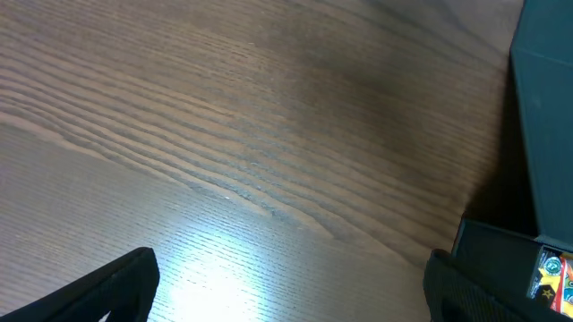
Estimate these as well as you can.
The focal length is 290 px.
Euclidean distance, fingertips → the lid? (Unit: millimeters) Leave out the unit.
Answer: 328
